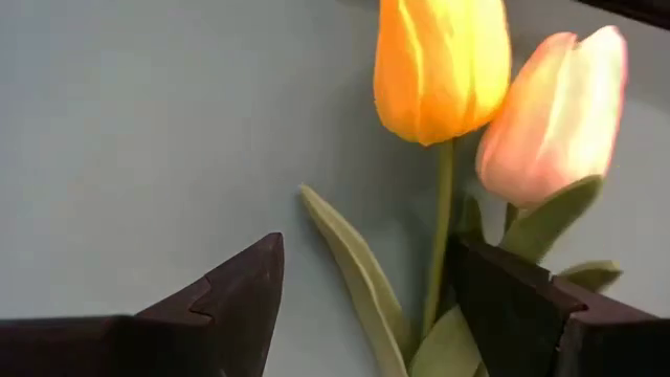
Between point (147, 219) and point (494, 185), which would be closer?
point (494, 185)

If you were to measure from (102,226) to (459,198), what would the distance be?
0.133 metres

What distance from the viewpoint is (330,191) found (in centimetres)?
12.4

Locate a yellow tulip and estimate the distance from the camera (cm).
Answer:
(440, 68), 8.5 cm

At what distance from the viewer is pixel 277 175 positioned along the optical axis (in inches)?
4.92

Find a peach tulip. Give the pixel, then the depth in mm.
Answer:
[554, 115], 92 mm

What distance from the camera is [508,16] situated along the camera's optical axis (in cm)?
11.4

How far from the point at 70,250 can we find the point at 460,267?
0.464 feet

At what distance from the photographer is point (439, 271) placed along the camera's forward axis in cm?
11.4

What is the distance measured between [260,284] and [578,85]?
0.098 m

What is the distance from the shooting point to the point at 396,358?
119 millimetres

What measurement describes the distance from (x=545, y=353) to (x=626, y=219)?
0.289ft

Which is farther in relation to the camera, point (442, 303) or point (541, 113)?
point (442, 303)

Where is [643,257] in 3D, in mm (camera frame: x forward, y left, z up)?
(121, -109, -25)

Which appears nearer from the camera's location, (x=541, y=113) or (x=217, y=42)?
(x=541, y=113)

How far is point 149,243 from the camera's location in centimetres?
12.8

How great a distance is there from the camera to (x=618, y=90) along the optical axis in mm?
93

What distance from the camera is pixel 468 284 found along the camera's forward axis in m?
0.092

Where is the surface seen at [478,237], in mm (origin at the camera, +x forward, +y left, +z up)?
(117, -47, -17)
